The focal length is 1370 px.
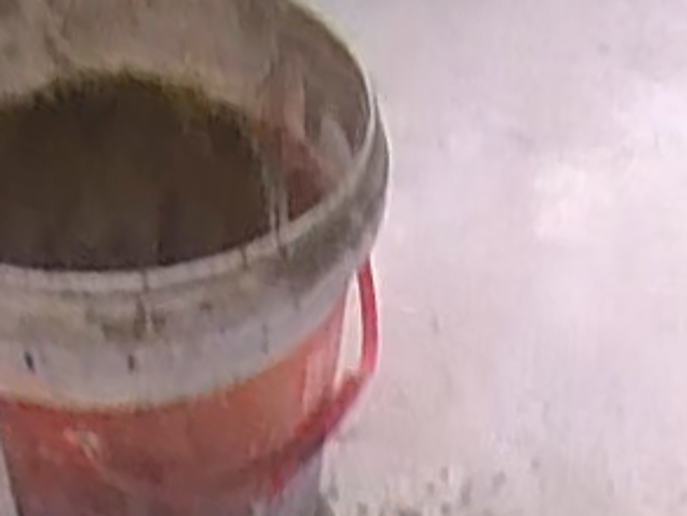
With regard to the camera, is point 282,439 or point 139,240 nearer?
point 282,439

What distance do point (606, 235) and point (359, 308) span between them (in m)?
0.436

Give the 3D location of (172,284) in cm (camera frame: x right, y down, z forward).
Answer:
(-8.0, 1.3, 64.6)

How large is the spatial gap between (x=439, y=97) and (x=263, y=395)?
54.5 cm

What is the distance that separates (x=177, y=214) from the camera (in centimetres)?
92.0

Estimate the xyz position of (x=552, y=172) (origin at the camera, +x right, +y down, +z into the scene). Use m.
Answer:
(0.188, -0.077, 1.236)

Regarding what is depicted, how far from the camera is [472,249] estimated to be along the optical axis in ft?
3.860

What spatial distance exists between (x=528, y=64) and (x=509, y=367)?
33.3 centimetres

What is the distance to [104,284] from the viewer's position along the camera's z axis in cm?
63.7

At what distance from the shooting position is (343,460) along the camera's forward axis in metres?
0.992

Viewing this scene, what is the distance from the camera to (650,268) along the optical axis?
1153mm

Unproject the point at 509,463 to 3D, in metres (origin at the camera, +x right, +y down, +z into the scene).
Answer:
(0.125, 0.154, 1.018)

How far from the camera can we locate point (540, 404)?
1056 millimetres

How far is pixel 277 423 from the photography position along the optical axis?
0.780 m

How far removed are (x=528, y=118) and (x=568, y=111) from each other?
0.123ft

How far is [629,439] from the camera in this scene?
3.408 feet

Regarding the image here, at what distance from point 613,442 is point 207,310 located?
472 mm

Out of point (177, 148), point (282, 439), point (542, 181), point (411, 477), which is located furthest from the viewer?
point (542, 181)

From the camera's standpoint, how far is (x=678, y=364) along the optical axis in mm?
1087

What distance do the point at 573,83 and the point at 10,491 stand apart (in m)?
0.692

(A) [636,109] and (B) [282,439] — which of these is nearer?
(B) [282,439]

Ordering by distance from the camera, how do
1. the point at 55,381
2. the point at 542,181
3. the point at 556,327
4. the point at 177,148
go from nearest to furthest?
1. the point at 55,381
2. the point at 177,148
3. the point at 556,327
4. the point at 542,181

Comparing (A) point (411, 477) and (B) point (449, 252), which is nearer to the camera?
(A) point (411, 477)
